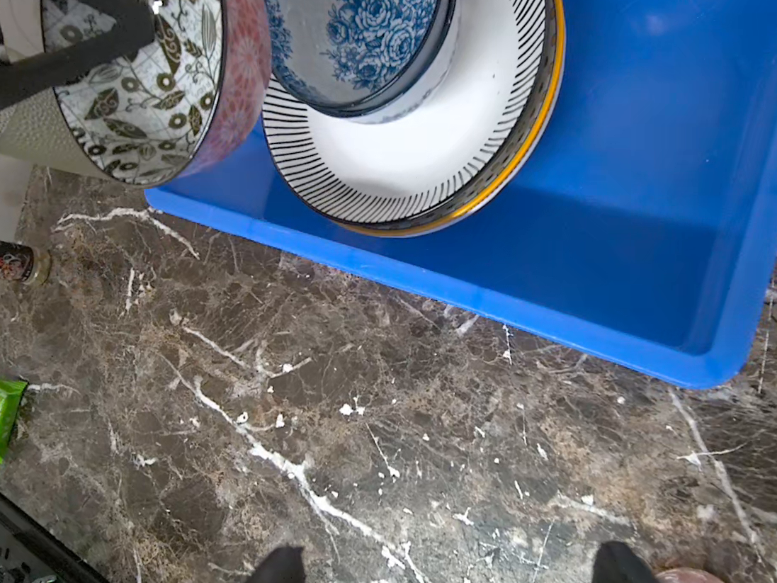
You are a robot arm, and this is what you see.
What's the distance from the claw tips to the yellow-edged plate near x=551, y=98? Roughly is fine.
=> 23 cm
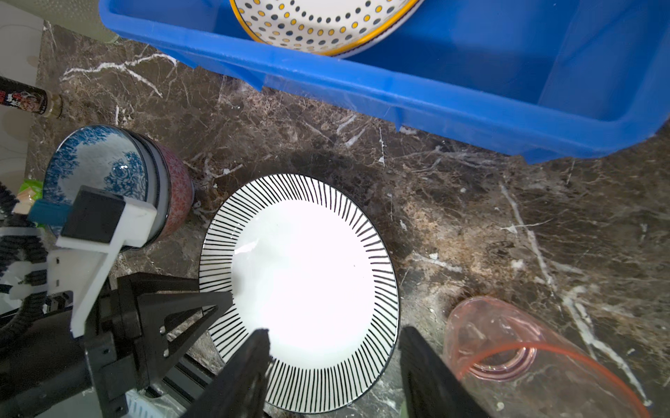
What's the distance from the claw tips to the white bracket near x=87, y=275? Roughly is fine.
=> 18 cm
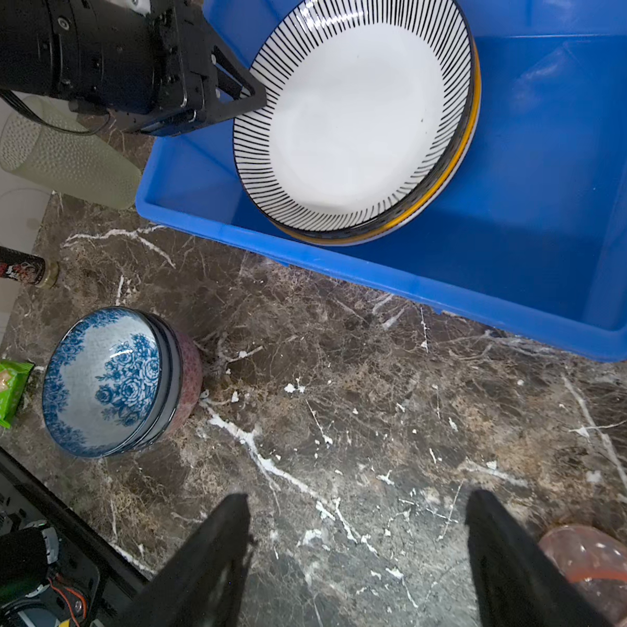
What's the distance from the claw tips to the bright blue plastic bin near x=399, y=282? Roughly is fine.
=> 12 cm
